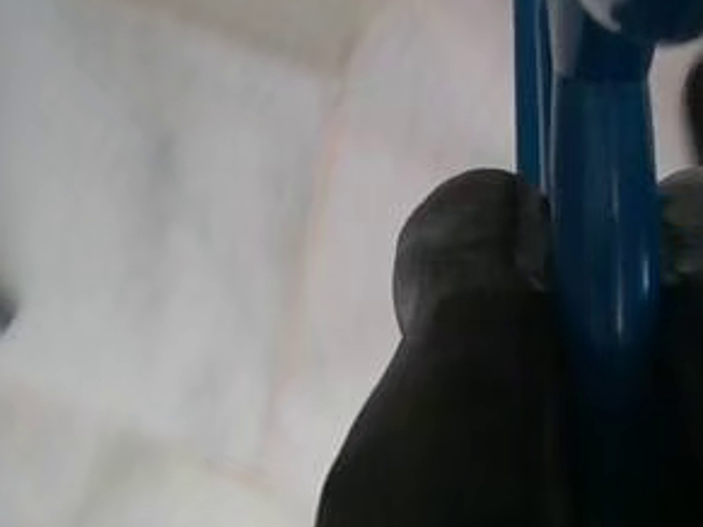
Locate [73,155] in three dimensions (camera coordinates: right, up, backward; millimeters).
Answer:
(-183, 74, -696)

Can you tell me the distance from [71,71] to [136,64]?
46 millimetres

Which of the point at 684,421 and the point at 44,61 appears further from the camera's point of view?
the point at 44,61

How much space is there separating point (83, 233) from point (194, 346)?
0.108m

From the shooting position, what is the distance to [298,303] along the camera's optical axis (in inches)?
26.86

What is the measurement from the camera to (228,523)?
747mm

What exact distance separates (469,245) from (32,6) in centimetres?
65.1

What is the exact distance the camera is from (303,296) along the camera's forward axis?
26.74 inches

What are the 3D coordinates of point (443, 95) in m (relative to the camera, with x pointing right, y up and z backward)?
(0.058, 0.105, -0.613)

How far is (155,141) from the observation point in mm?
676

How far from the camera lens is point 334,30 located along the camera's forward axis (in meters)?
0.620

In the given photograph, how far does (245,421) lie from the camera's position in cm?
71.9

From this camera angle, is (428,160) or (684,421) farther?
(428,160)

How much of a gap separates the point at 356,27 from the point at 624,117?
56.0 cm

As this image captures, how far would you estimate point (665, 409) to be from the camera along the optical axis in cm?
6.7

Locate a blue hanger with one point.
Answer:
(597, 211)

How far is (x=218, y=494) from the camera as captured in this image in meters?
0.742
